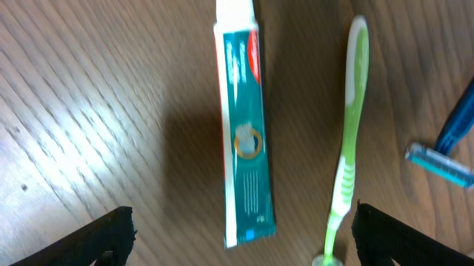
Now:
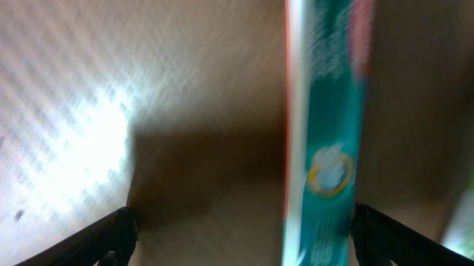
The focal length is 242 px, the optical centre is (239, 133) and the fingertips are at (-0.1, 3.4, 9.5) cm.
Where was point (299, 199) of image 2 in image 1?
[231, 162]
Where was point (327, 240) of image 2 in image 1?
[253, 191]
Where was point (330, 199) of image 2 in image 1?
[251, 161]
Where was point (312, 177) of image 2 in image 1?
[236, 146]
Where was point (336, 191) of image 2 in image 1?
[253, 155]
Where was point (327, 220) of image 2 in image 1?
[250, 176]
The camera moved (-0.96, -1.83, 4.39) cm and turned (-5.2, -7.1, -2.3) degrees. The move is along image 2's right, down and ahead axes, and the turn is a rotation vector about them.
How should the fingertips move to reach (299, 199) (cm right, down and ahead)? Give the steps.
Match in image 1: (231, 162)
Lens distortion: small
Without the rotation = (231, 162) rotated by (5.2, 7.1, 2.3) degrees = (260, 140)
Parallax in y = 140 - 199 = -59 px
Pixels from centre = 140 - 133 = 7 px
Depth = (focal length × move down - pixels from centre × move ahead) / parallax = (242 × (-1.83) - 7 × 4.39) / (-59) = (-442.86 - 30.73) / (-59) = -473.59 / (-59) = 8.0 cm
Right of the camera = (x - centre x) × depth / focal length = (299 - 239) × 8.0 / 242 = 2.0 cm
Down from the camera = (y - centre y) × depth / focal length = (199 - 133) × 8.0 / 242 = 2.2 cm
From the fingertips = (right, down, depth) - fingertips = (2.0, 2.2, 8.0) - (-0.1, 3.4, 9.5) = (2.1, -1.2, -1.5) cm
If I closed now, would that point be between the fingertips? maybe
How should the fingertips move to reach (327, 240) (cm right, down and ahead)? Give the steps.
Match in image 1: (253, 191)
Lens distortion: small
Without the rotation = (253, 191) rotated by (5.2, 7.1, 2.3) degrees = (281, 170)
Parallax in y = 170 - 240 = -70 px
Pixels from centre = 170 - 133 = 37 px
Depth = (focal length × move down - pixels from centre × move ahead) / parallax = (242 × (-1.83) - 37 × 4.39) / (-70) = (-442.86 - 162.43) / (-70) = -605.29 / (-70) = 8.6 cm
Right of the camera = (x - centre x) × depth / focal length = (327 - 239) × 8.6 / 242 = 3.1 cm
Down from the camera = (y - centre y) × depth / focal length = (240 - 133) × 8.6 / 242 = 3.8 cm
From the fingertips = (right, down, depth) - fingertips = (3.1, 3.8, 8.6) - (-0.1, 3.4, 9.5) = (3.2, 0.4, -0.9) cm
If I closed now, would that point be between the fingertips? maybe
